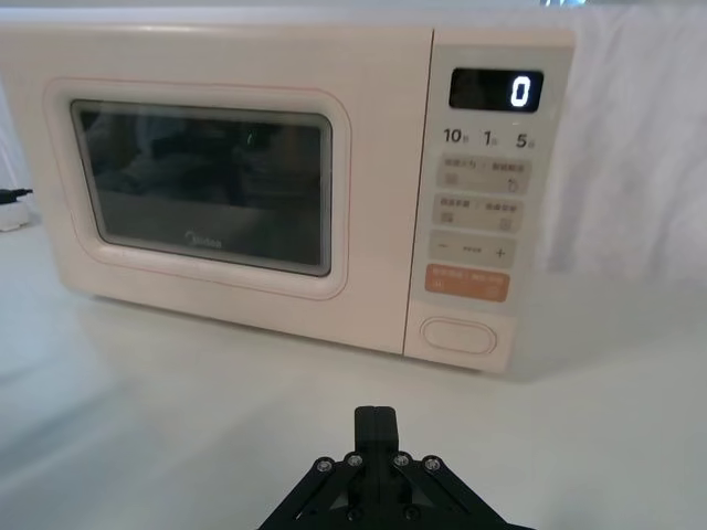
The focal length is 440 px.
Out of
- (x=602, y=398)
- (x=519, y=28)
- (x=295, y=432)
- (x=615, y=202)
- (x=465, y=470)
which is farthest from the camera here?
(x=615, y=202)

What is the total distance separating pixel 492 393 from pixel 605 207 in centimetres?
35.3

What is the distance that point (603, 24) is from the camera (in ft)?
1.57

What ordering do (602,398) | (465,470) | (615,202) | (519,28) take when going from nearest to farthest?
(519,28), (465,470), (602,398), (615,202)

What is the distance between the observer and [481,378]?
1.152ft

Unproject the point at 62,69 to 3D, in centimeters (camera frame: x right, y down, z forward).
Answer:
(-21.8, -14.9, 32.4)

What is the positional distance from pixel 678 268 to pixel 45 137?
71.8 cm

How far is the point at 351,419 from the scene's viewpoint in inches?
12.12

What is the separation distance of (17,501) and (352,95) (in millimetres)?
310

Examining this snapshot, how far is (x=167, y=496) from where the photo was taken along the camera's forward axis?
251mm

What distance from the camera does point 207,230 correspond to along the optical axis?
36.0cm

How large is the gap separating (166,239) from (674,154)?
1.876 ft

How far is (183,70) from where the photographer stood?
11.76 inches

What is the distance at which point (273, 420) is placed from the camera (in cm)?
30.5

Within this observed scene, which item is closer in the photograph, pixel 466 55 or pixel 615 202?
pixel 466 55

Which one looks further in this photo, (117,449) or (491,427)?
(491,427)

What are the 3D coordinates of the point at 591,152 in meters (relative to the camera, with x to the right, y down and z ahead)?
(0.294, -0.141, 0.532)

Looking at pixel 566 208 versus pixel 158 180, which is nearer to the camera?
pixel 158 180

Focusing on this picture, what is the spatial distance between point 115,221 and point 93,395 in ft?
0.49

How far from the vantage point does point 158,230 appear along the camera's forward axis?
373mm

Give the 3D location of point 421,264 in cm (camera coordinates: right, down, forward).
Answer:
(4.9, -0.2, 31.1)

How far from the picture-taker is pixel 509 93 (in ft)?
0.82

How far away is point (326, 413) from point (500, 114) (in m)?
0.23
